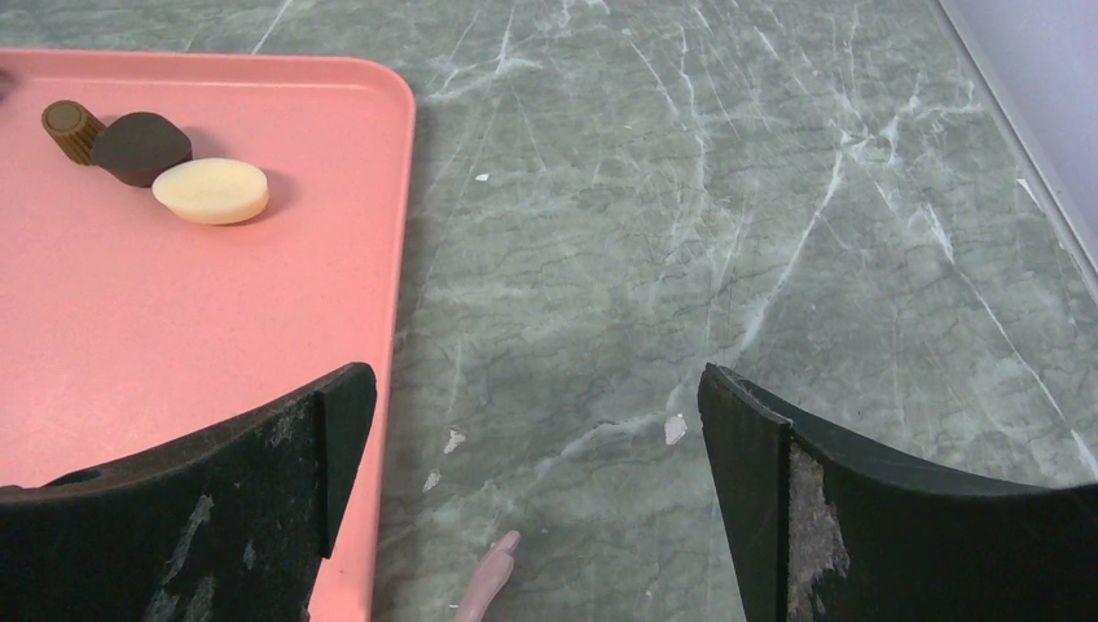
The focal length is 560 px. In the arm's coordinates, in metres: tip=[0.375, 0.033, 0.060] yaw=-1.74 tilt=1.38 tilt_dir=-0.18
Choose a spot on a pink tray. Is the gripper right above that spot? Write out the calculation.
Pink tray: pixel (172, 318)
Where the gripper would land: (535, 437)
Offset right in the picture ~ -0.133 m
Offset up in the picture ~ 0.039 m
Picture right, in the arm's axes = (cos(yaw), sin(yaw)) = (cos(-1.74), sin(-1.74)) = (-0.168, -0.986)
Picture up, in the arm's axes = (-sin(yaw), cos(yaw)) = (0.986, -0.168)
Move = offset right * picture right + offset up * picture up = -0.133 * (-0.168, -0.986) + 0.039 * (0.986, -0.168) = (0.061, 0.125) m
Target = tip + move = (0.375, 0.033) + (0.061, 0.125) = (0.436, 0.158) m
Length of the move = sqrt(0.061**2 + 0.125**2) = 0.139 m
Lined up (within 0.02 m)? 0.139 >= 0.02, so no
